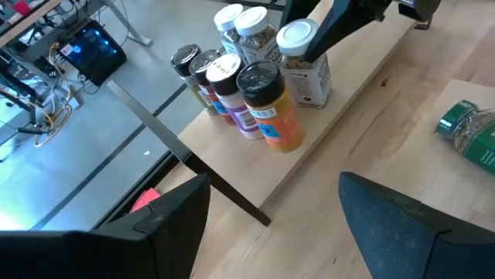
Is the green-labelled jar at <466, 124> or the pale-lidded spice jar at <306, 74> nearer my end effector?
pale-lidded spice jar
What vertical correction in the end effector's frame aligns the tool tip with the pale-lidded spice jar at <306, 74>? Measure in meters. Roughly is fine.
up 0.03
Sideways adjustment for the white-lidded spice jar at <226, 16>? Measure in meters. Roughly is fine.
left 0.04
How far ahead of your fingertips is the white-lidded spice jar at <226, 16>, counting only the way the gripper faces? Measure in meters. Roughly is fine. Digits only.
0.28
